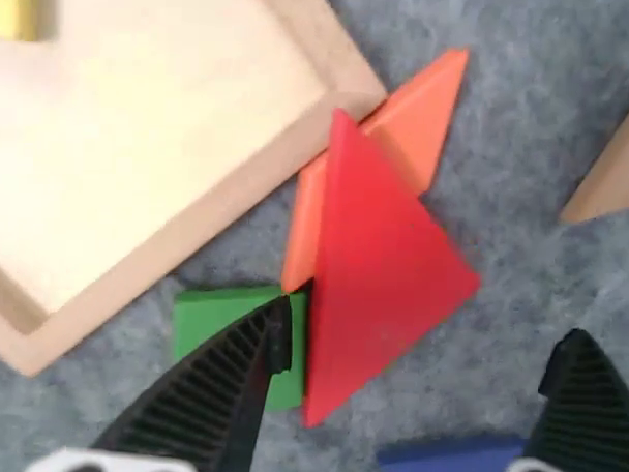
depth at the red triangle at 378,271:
0.122 m
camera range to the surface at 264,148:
0.119 m
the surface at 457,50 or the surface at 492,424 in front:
the surface at 457,50
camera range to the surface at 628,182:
0.130 m
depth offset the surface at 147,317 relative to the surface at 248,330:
0.028 m
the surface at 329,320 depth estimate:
0.124 m
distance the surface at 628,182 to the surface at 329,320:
0.090 m
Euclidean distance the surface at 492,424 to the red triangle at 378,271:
0.079 m
